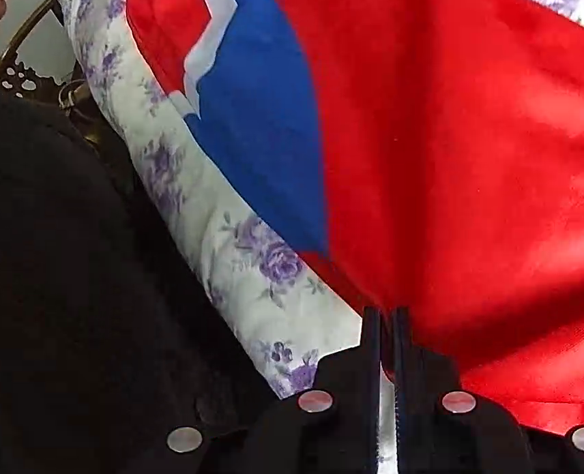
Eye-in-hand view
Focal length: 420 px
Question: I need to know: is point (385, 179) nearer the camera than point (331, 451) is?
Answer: no

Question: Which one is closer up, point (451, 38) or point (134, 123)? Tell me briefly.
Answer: The closer one is point (451, 38).

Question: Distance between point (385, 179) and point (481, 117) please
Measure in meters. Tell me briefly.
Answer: The distance is about 0.042 meters.

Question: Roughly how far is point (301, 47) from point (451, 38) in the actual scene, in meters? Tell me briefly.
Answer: About 0.078 meters apart.

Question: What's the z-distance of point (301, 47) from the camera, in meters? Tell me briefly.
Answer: It's roughly 0.193 meters from the lens.

